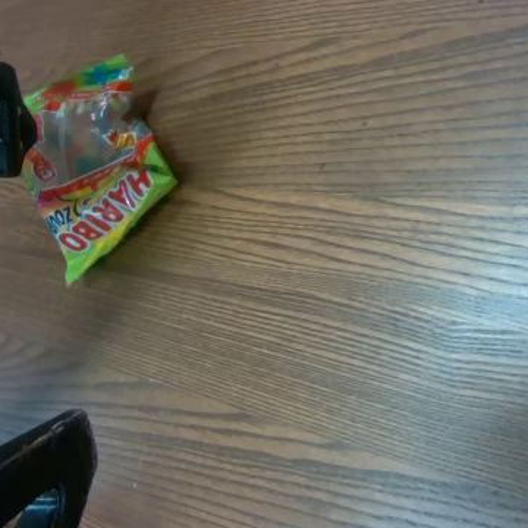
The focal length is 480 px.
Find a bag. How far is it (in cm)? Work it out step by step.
Pixel: (91, 162)
Opposite edges: (61, 82), (124, 235)
Span in pixels = sqrt((124 - 61)^2 + (235 - 82)^2) = 165 px
Physical span ≈ 14.1 cm
Distance = focal length * physical span / span in pixels = 480 * 14.1 / 165 = 41.0 cm
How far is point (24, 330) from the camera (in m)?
0.465
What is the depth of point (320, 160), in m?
0.344
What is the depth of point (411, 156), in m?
0.313
